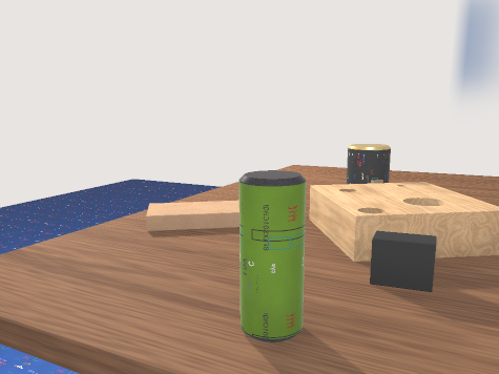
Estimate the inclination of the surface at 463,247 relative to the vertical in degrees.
0
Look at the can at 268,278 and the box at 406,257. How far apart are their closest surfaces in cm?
12.4
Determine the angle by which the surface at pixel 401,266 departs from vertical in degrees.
0
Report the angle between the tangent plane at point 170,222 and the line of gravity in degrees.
0
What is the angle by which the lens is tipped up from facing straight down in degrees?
80
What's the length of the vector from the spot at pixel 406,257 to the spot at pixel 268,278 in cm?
18.8
